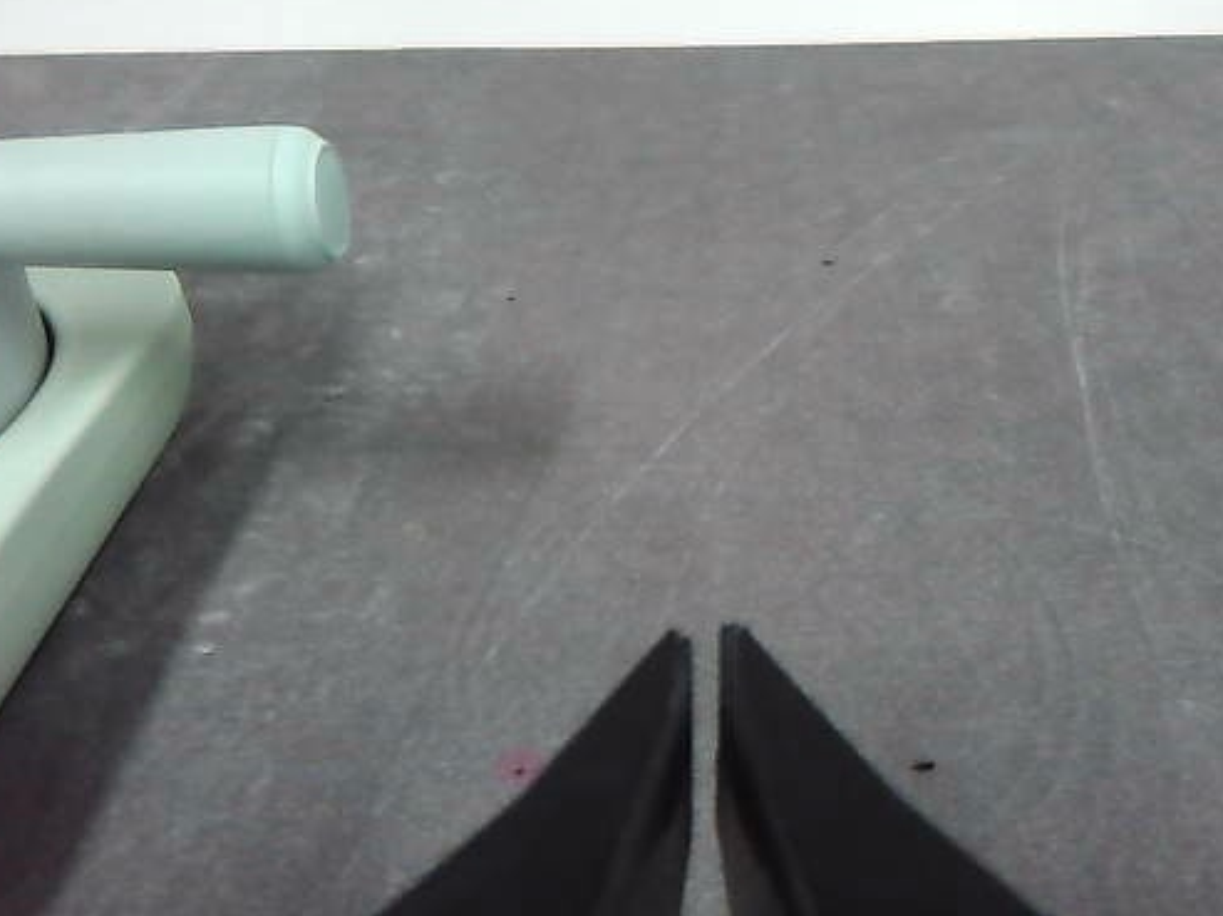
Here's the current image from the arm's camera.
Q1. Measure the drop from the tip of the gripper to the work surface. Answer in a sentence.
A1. The drop is 0.117 meters.

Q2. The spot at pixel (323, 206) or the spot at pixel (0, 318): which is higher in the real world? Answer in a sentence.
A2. It's the spot at pixel (323, 206).

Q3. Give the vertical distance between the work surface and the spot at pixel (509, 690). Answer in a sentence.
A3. Its height is 0.000 meters.

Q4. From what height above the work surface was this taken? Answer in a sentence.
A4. It's 0.210 meters up.

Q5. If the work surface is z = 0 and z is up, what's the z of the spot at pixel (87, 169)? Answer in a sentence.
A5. It's 0.118 meters up.

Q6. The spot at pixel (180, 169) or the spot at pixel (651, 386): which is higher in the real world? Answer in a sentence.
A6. The spot at pixel (180, 169) is higher.

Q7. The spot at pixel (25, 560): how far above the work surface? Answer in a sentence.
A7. Its height is 0.046 meters.

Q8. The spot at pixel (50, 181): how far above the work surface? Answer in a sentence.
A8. It's 0.116 meters up.

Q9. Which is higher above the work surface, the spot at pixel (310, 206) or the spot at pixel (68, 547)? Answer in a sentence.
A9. It's the spot at pixel (310, 206).

